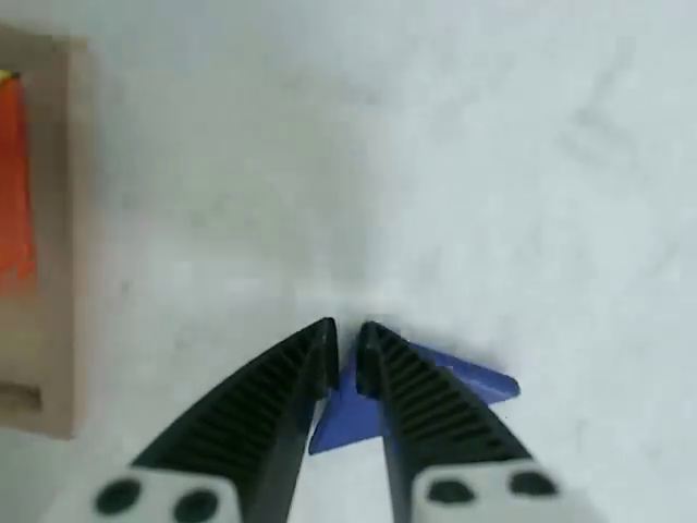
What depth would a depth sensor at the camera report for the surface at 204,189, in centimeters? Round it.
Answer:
13
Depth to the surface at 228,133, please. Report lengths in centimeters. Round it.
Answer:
13
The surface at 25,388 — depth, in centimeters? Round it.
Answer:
16
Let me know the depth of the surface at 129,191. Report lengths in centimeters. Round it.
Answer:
13
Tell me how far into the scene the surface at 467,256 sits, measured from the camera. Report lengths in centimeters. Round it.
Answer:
14
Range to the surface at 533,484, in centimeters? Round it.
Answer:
8
